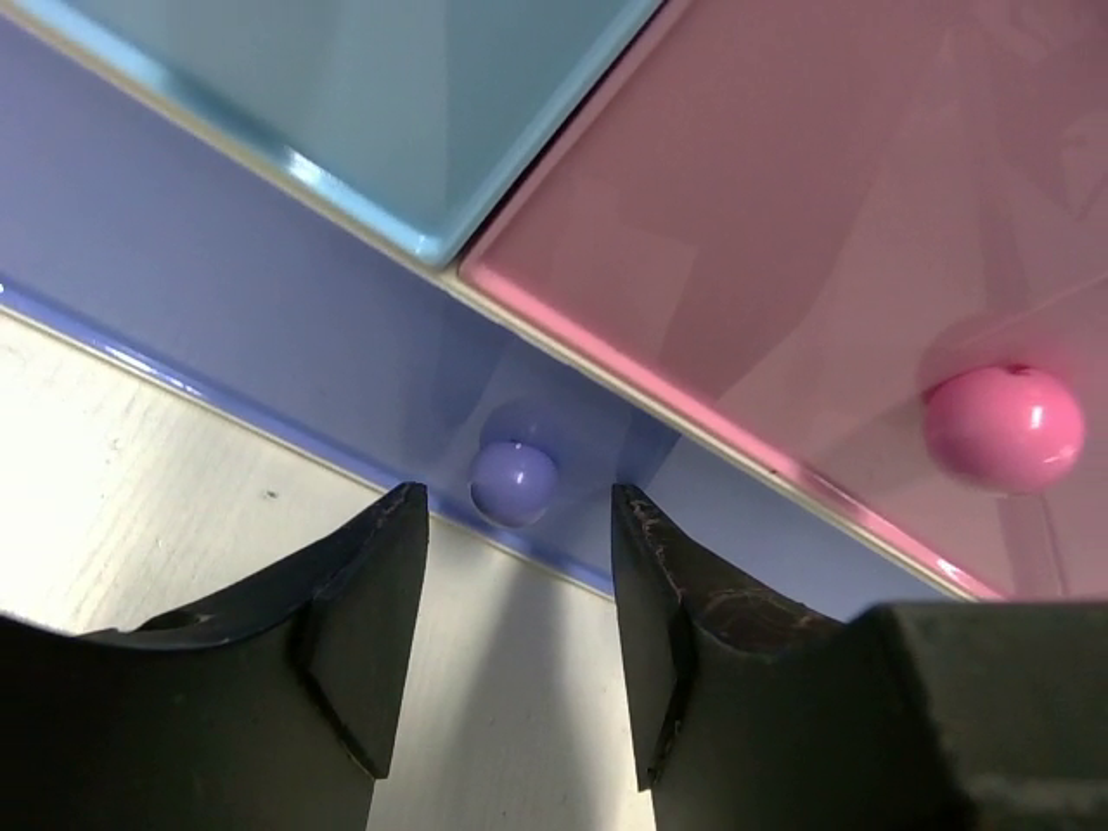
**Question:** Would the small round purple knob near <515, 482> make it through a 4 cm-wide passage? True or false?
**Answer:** true

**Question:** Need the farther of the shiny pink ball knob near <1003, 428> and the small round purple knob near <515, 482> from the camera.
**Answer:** I'd go with the small round purple knob.

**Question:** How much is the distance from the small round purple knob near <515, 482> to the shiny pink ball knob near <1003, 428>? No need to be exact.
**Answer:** About 8 cm.

